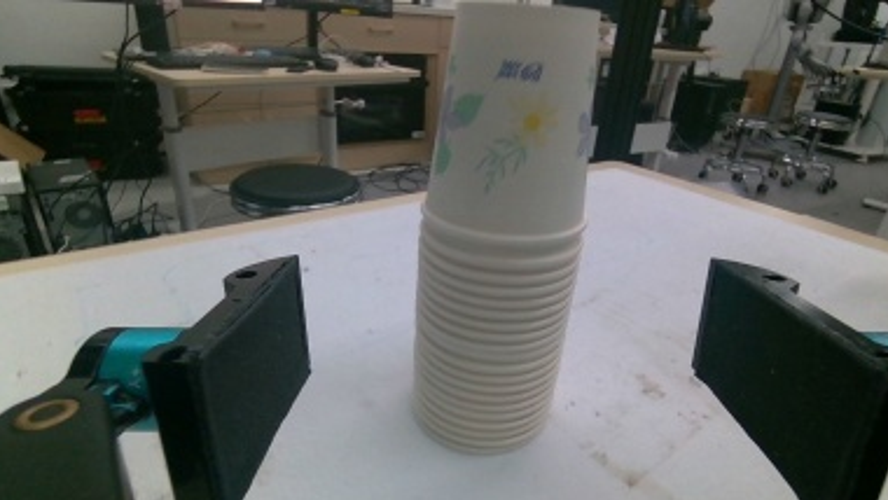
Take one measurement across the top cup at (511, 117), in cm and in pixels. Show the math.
Real span: about 5.7 cm
Edge pixels: (443, 108), (591, 128)
Apparent span = sqrt((591 - 443)^2 + (128 - 108)^2) = 149 px
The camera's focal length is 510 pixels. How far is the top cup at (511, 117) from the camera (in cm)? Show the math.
Depth = focal length * real span / apparent span = 510 * 5.7 / 149 = 19.5 cm
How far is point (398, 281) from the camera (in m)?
0.388
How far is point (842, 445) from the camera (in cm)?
6.9
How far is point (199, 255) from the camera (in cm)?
40.2
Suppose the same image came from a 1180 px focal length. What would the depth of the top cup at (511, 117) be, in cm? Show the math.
Depth = focal length * real span / apparent span = 1180 * 5.7 / 149 = 45.1 cm
